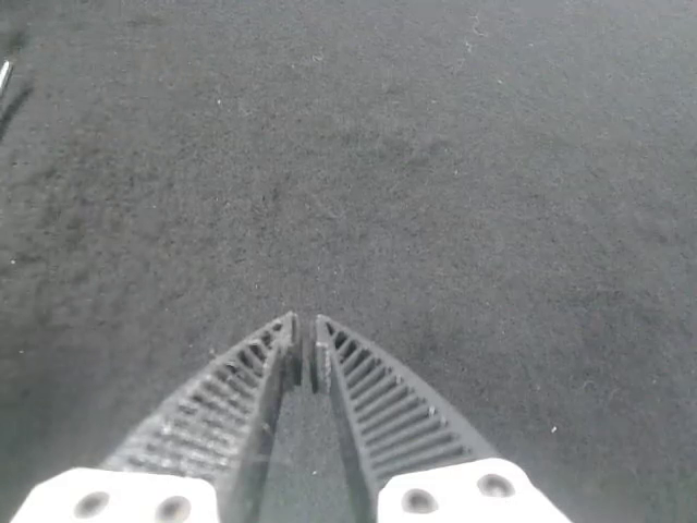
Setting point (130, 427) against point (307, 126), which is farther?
point (307, 126)

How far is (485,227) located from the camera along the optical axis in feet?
0.712

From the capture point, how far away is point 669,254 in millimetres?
216

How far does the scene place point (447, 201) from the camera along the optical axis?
22.3 centimetres

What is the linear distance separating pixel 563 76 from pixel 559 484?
0.673ft

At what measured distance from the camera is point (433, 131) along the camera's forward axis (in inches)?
9.55

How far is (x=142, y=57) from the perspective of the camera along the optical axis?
0.850 ft

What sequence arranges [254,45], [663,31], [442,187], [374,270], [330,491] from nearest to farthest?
1. [330,491]
2. [374,270]
3. [442,187]
4. [254,45]
5. [663,31]

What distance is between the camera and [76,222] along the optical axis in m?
0.209

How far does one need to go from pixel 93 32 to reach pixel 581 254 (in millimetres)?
272

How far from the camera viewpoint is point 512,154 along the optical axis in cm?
23.8

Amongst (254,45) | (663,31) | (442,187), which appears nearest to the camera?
(442,187)

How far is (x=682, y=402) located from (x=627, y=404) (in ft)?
0.073

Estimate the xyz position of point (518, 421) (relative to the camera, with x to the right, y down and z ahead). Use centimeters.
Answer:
(6.3, 5.9, 17.7)

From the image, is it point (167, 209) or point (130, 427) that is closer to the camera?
point (130, 427)

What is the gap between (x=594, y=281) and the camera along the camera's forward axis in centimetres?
20.8

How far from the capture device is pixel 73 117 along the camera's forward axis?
238 mm

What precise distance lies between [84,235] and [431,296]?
0.145 m

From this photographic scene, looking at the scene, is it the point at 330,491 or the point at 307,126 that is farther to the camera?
the point at 307,126

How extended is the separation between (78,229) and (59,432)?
8.2 cm

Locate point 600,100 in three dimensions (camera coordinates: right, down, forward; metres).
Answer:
(0.135, -0.081, 0.260)

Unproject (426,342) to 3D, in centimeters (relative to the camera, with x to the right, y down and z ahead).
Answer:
(3.2, 3.3, 18.9)

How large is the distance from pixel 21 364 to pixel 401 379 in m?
0.148
